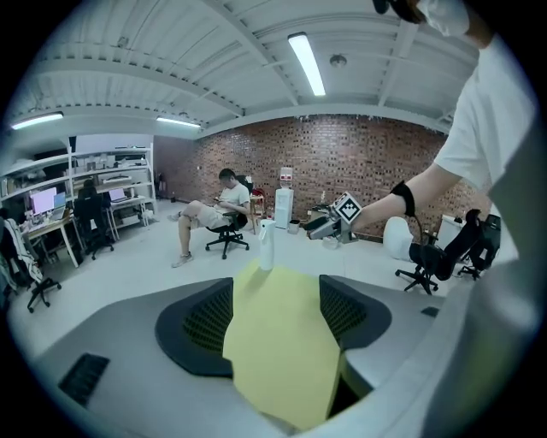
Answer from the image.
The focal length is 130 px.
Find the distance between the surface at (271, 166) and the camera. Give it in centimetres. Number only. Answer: 293.3
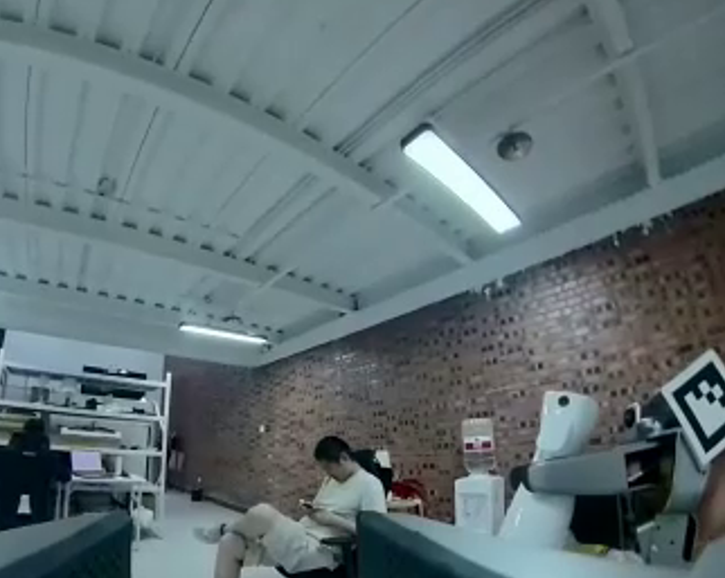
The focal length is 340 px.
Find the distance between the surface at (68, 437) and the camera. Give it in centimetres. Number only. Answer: 234.3
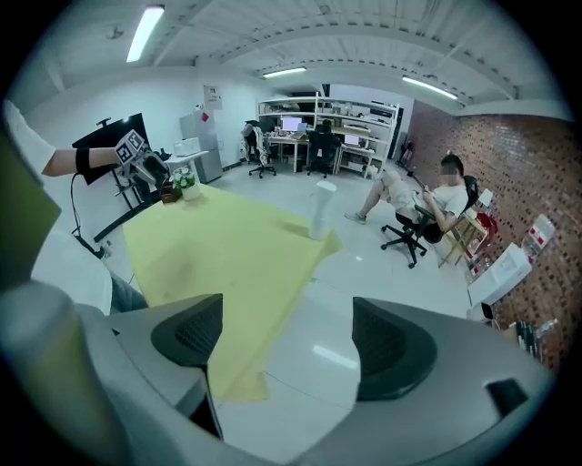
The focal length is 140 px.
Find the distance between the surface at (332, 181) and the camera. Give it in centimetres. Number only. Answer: 288.1
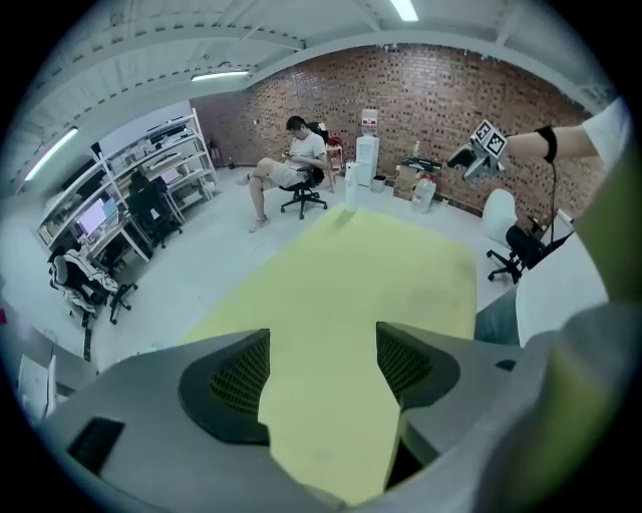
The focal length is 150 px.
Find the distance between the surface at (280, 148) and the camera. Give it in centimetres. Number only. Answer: 344.9
